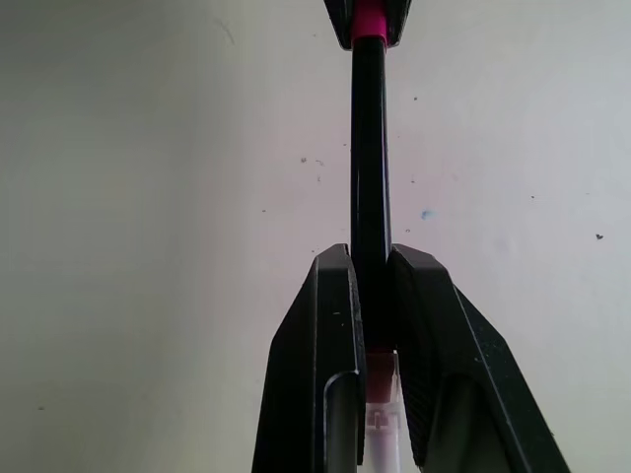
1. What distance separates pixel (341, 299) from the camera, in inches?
Around 2.8 inches.
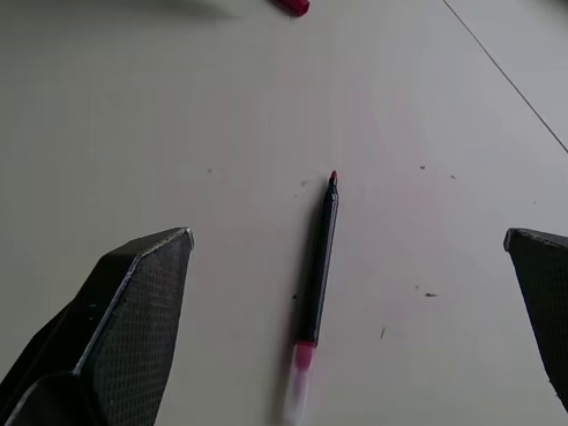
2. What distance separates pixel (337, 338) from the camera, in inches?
Around 8.6 inches.
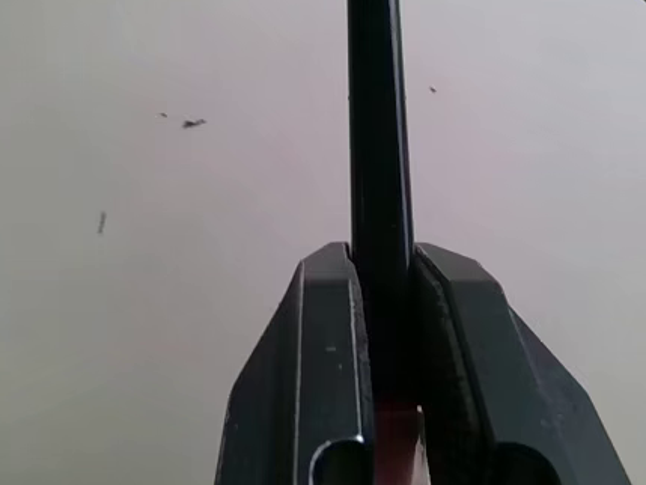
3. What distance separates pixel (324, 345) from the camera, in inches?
Around 2.6 inches.
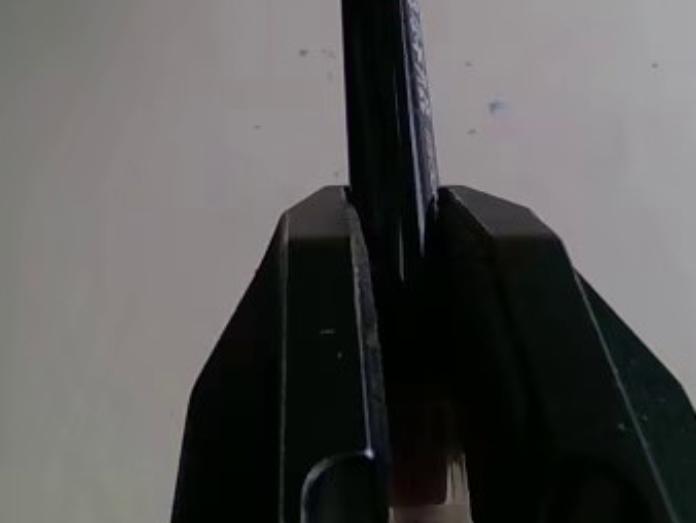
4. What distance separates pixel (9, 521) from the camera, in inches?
Around 6.7 inches.
